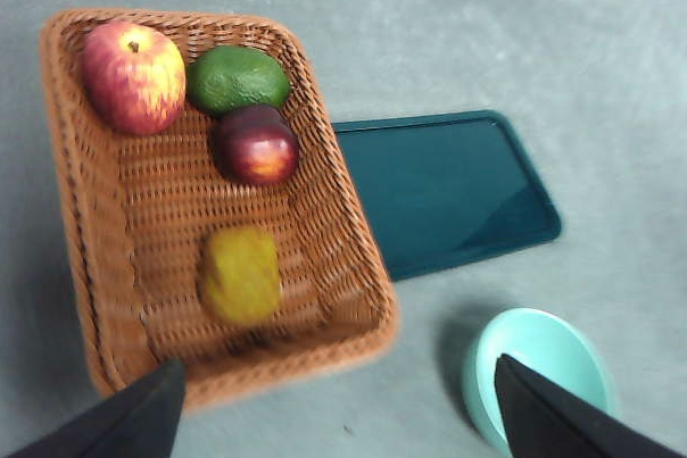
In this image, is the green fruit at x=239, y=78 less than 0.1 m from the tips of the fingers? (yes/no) No.
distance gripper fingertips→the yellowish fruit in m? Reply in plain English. About 0.223 m from the yellowish fruit.
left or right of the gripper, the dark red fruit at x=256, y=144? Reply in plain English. From what I can see, left.
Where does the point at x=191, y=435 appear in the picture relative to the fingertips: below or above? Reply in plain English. The point at x=191, y=435 appears below the fingertips in the picture.
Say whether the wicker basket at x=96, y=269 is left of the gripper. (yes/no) Yes.
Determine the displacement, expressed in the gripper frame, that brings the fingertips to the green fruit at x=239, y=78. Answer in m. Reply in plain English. It's 0.080 m left, 0.053 m up and 0.315 m forward.
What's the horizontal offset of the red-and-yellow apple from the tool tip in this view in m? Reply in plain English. Best guess: 0.141 m left.
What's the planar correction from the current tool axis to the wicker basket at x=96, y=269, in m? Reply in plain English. Go 0.145 m left and 0.048 m down.
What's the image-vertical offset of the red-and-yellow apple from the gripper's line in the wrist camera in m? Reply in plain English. 0.057 m up relative to the gripper axis.
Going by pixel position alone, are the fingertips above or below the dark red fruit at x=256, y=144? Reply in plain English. In the image, the fingertips are below the dark red fruit at x=256, y=144.
